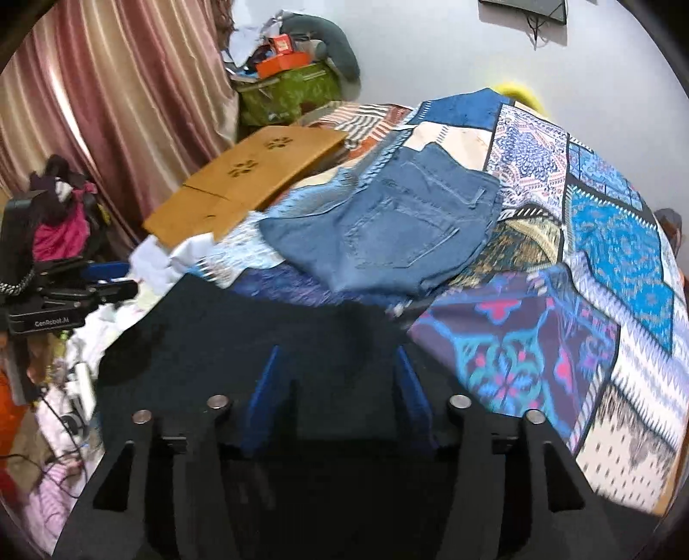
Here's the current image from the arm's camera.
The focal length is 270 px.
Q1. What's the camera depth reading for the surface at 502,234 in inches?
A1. Roughly 11.8 in.

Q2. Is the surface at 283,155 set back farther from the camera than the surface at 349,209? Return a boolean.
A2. True

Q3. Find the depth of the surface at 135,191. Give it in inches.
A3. Roughly 40.5 in.

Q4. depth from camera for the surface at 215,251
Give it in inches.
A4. Roughly 12.7 in.

